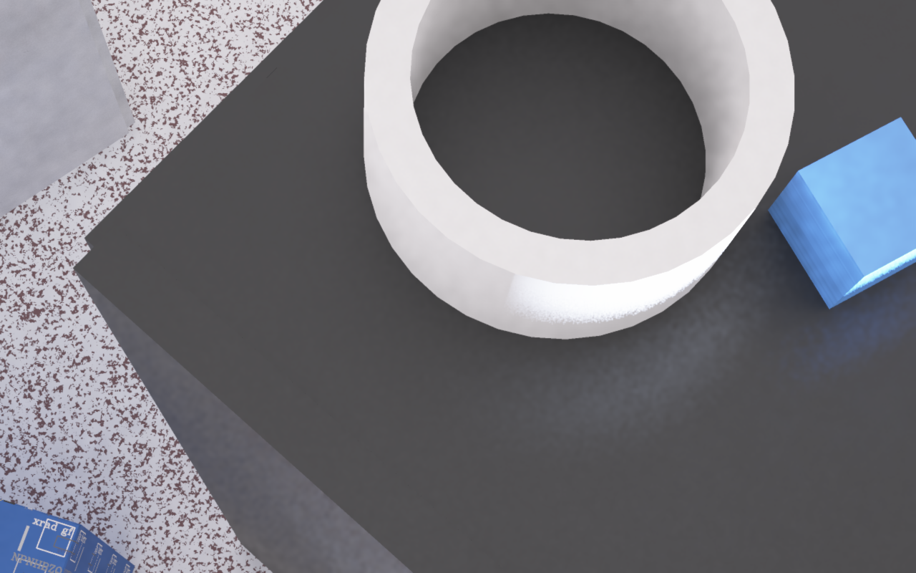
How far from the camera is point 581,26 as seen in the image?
415 mm

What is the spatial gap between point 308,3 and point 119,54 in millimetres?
124

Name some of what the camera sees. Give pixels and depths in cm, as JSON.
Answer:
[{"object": "cube", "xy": [854, 213], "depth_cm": 37.5}]

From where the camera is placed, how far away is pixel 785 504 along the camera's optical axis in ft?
1.263

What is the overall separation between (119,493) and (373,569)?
0.535m

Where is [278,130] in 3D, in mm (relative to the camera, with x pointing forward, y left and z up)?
(403, 45, 39)

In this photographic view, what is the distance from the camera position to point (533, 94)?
1.343ft

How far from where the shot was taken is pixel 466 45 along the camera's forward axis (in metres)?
0.412

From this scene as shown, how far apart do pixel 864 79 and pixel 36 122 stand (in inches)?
23.73

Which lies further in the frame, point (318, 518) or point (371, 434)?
point (318, 518)

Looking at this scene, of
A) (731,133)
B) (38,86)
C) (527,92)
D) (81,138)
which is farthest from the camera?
(81,138)

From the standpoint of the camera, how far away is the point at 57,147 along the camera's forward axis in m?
0.956

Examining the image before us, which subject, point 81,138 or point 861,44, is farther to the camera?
point 81,138

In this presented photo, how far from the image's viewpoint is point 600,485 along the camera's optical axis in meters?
0.383

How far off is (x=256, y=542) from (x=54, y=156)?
0.299 m

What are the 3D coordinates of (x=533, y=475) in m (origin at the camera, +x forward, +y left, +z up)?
(0.383, -0.018, -0.045)

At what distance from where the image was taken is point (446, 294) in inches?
15.23

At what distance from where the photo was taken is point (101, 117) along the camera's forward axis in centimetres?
96.2
